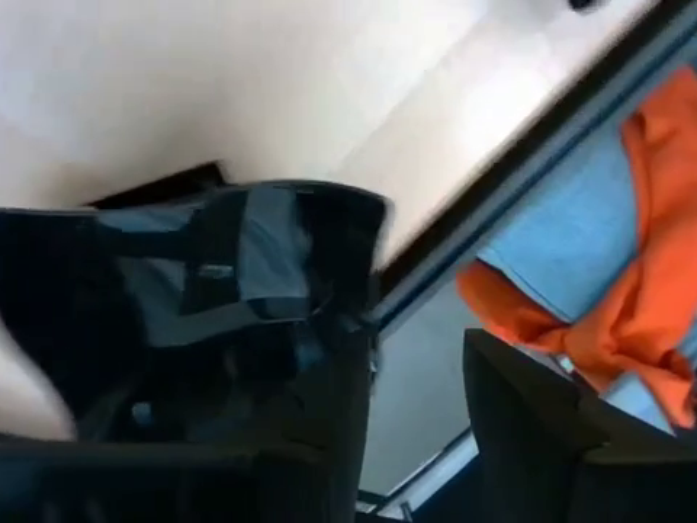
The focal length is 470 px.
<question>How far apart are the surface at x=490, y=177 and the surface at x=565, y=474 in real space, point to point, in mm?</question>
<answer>143 mm</answer>
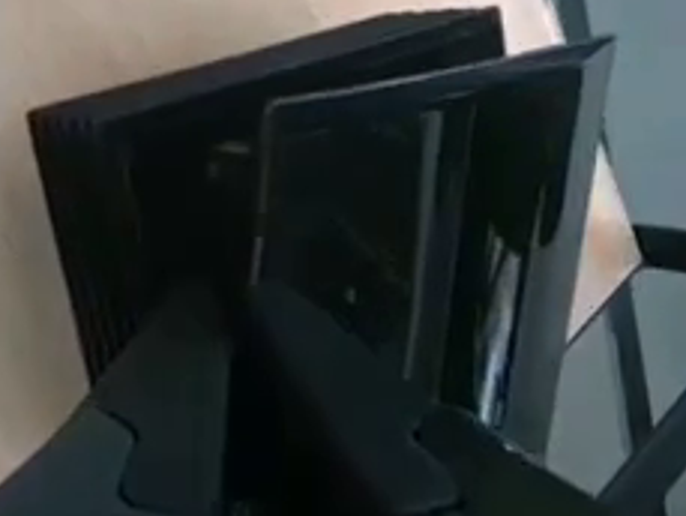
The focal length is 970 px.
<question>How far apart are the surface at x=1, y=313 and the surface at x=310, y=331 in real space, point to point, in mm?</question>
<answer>55 mm</answer>
